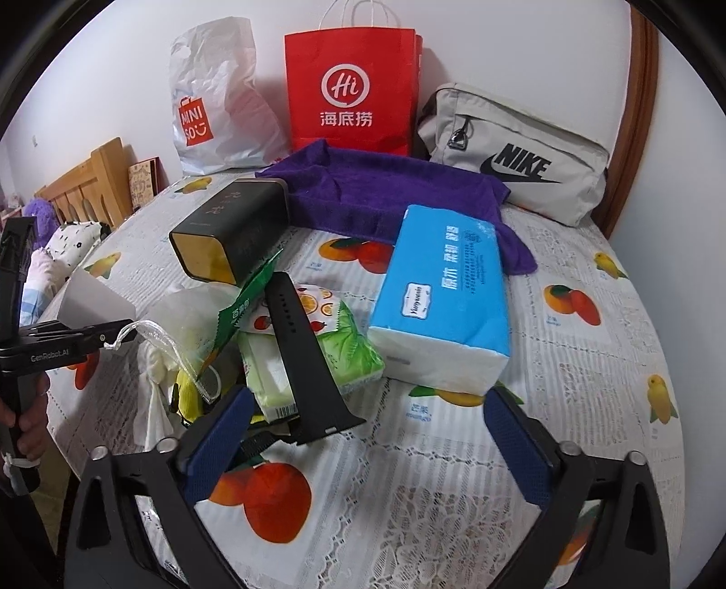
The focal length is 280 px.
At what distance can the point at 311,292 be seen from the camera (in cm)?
18.4

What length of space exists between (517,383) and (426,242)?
131 mm

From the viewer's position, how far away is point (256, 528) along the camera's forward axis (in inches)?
4.59

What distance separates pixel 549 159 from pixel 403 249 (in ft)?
1.159

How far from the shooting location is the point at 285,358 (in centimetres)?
13.6

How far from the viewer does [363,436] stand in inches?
6.42

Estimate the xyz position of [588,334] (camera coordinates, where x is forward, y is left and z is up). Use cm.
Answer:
(22.3, -22.7, -2.7)

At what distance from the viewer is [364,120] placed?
15.99 inches

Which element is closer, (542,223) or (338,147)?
(542,223)

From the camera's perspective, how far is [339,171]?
1.417 feet

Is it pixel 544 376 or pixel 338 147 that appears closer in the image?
pixel 544 376

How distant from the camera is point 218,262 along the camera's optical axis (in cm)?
22.7

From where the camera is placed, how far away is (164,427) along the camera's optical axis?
0.142m

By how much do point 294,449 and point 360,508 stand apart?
0.181ft

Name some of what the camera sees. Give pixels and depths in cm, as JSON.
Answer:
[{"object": "black watch strap", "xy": [301, 357], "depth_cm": 13.6}]

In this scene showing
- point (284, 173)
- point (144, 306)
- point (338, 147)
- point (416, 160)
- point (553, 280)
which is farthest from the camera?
point (338, 147)

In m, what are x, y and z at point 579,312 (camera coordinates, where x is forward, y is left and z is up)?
(0.242, -0.230, -0.005)

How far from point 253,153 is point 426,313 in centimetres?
47.2
